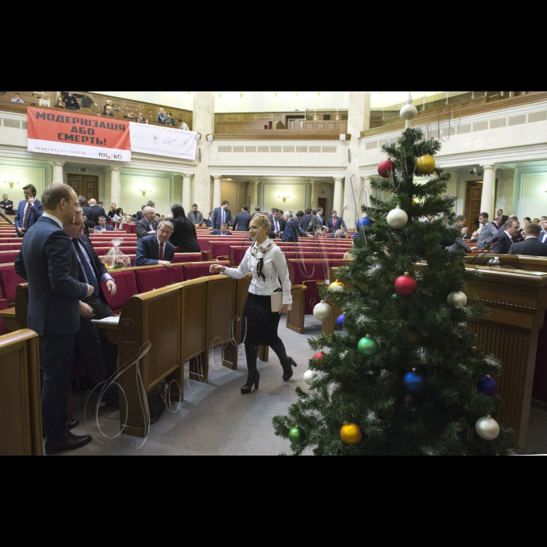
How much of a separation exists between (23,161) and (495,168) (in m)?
16.8

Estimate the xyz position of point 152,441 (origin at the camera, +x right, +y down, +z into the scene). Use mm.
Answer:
(-730, 1018, 2604)

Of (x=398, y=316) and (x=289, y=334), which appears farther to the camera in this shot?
(x=289, y=334)

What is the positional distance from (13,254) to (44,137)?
1172 cm

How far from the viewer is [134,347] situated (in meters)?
2.62

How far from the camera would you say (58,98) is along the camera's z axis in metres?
17.2

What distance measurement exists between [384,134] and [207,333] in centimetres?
1362

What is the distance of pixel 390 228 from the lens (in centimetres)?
188

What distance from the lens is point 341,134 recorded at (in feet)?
55.9

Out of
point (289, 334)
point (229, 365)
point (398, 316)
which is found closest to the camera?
point (398, 316)

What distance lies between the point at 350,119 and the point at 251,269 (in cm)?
1523

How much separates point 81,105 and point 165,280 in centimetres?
1617

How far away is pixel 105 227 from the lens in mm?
11336

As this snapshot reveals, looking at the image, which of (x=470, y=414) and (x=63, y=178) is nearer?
(x=470, y=414)

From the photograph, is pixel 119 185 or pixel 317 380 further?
pixel 119 185

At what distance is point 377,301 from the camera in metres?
1.88

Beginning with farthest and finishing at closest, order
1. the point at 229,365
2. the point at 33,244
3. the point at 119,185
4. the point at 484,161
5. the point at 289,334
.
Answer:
the point at 119,185 > the point at 484,161 > the point at 289,334 > the point at 229,365 > the point at 33,244

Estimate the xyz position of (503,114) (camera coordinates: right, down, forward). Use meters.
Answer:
(6.35, -4.39, 11.89)

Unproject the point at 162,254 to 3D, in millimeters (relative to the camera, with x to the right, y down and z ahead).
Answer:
(-1143, -197, 4422)

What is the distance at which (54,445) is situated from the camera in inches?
95.6

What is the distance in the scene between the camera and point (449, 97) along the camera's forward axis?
17984 millimetres

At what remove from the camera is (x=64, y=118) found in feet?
47.3

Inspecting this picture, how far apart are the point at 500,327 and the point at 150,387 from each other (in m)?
2.07
